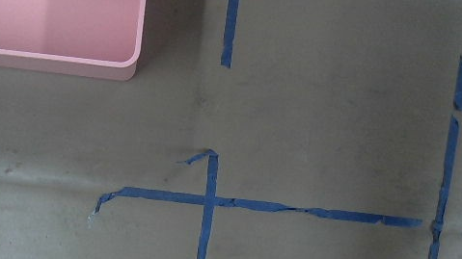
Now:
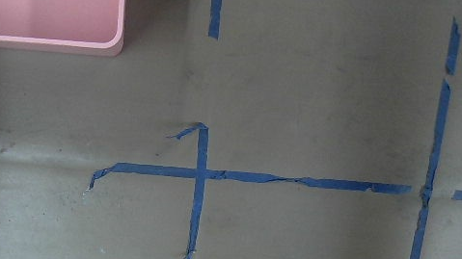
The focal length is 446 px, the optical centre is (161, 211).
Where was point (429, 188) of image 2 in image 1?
[440, 222]
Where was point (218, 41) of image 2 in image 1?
[230, 70]
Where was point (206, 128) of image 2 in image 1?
[216, 155]
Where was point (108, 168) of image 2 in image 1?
[115, 192]
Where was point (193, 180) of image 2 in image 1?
[201, 207]
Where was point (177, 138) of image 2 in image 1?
[187, 163]
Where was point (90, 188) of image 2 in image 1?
[95, 212]
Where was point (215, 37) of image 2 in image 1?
[227, 65]
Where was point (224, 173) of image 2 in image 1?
[233, 201]
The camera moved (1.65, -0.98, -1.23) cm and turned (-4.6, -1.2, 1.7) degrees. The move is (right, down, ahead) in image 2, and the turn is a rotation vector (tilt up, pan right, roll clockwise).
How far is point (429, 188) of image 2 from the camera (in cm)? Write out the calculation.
Match in image 1: (440, 222)
Lens distortion: small
Without the rotation = (440, 222) rotated by (4.6, 1.2, -1.7) degrees = (453, 178)
Disparity in x = 453 − 429 = 24 px
Pixels from centre = 453 − 161 = 292 px
Depth = (focal length × move right − pixels from centre × move ahead) / disparity = (446 × 1.65 − 292 × (-1.23)) / 24 = (735.9 − (-359.16)) / 24 = 1095.06 / 24 = 45.6 cm
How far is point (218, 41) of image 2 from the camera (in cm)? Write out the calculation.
Match in image 1: (230, 70)
Lens distortion: small
Without the rotation = (230, 70) rotated by (4.6, 1.2, -1.7) degrees = (237, 27)
Disparity in x = 237 − 218 = 19 px
Pixels from centre = 237 − 161 = 76 px
Depth = (focal length × move right − pixels from centre × move ahead) / disparity = (446 × 1.65 − 76 × (-1.23)) / 19 = (735.9 − (-93.48)) / 19 = 829.38 / 19 = 43.7 cm
